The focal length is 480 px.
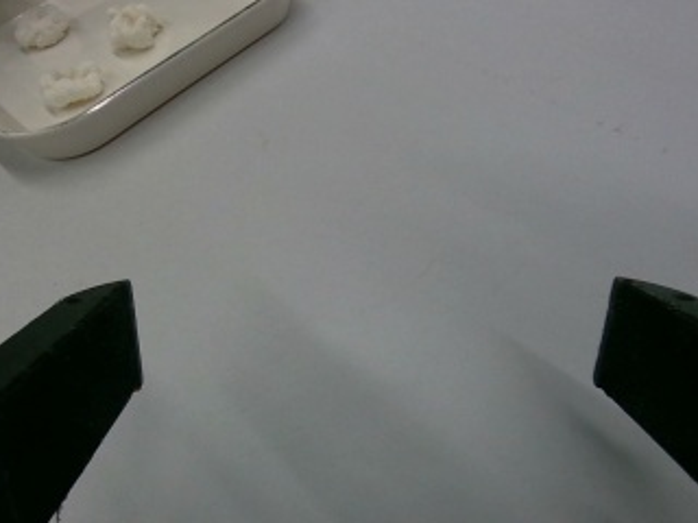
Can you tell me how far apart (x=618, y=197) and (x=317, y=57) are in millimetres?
126

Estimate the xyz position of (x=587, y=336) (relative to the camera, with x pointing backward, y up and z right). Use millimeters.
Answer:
(-119, -18, 58)

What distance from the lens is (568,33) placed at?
190 mm

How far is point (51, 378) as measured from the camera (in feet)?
0.207

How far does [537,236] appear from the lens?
13.7 cm

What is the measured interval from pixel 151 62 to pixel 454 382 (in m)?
0.185

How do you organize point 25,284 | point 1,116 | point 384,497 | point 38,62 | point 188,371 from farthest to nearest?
point 38,62 > point 1,116 > point 25,284 > point 188,371 > point 384,497

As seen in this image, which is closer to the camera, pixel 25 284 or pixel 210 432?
pixel 210 432

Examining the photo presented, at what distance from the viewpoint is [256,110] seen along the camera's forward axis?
0.596ft

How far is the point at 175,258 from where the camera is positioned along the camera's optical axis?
0.471 feet

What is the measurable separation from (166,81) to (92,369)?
141mm

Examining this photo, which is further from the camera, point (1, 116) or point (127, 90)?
point (1, 116)

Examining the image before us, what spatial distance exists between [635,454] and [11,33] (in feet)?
1.030

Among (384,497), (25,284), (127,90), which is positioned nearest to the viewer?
(384,497)

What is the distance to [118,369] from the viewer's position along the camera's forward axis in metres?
0.081

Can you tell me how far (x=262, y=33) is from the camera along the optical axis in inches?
8.16

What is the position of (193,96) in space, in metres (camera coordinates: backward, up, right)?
(-0.191, 0.068, -0.064)

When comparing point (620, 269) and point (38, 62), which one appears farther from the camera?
point (38, 62)

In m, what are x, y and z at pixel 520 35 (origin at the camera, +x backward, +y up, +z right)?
(-0.192, 0.090, 0.068)

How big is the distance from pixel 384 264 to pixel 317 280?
0.020m

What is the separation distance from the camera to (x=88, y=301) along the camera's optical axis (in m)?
0.077

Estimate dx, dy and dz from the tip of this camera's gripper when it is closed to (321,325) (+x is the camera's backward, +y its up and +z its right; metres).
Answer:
(-0.013, -0.011, -0.010)

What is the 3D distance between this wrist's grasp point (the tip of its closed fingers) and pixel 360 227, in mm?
35

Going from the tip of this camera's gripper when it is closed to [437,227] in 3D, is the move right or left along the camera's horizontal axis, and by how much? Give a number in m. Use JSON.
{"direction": "right", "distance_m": 0.023}

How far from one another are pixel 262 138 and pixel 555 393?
0.124 meters

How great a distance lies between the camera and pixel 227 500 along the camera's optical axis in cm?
10.3

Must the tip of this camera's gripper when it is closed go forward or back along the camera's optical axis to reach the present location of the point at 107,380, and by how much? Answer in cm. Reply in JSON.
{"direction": "back", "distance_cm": 3.6}
